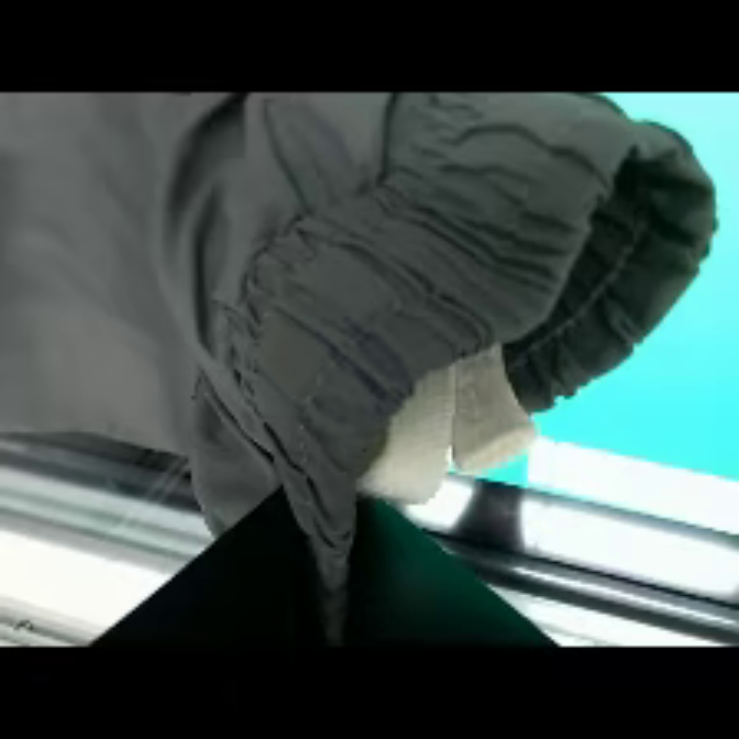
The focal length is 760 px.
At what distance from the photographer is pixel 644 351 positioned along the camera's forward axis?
0.312 meters

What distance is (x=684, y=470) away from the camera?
33.1 cm

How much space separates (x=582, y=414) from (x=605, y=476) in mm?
33

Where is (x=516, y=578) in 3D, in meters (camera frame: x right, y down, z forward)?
(0.099, 0.086, 0.384)

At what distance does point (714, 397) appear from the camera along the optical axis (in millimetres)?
312

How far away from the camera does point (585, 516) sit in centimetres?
35.7

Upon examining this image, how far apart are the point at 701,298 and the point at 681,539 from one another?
11.6cm

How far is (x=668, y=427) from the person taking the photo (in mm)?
324

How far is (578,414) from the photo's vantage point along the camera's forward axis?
13.19 inches

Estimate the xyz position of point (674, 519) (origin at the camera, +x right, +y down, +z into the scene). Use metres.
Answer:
(0.160, 0.049, 0.343)

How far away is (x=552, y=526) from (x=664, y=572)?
2.15 inches

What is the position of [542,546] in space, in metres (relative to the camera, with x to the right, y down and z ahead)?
(0.109, 0.067, 0.372)

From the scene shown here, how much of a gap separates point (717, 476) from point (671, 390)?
0.045 metres

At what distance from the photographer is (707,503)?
33.4 centimetres

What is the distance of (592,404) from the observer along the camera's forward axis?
1.087 ft

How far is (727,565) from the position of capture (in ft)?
1.128

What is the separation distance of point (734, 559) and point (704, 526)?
0.069 feet

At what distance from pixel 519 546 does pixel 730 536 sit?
0.304ft
